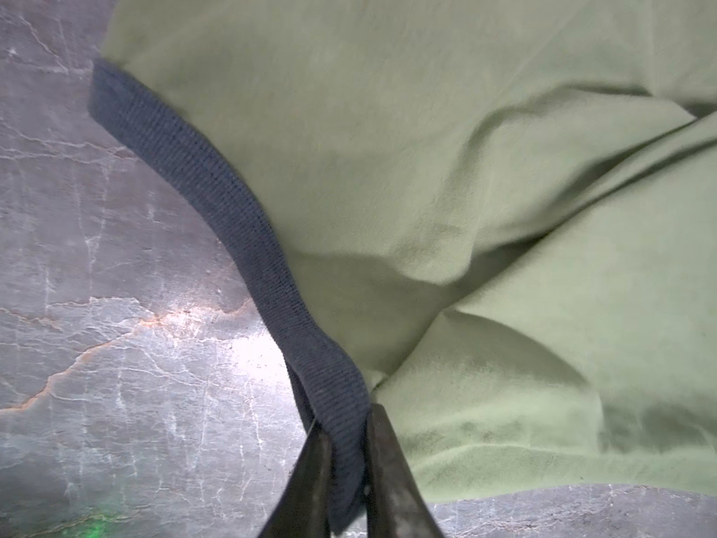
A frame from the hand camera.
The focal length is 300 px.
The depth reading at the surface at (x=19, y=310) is 0.124 m.
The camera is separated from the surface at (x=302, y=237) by 0.146 m.
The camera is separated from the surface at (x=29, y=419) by 0.133 m.
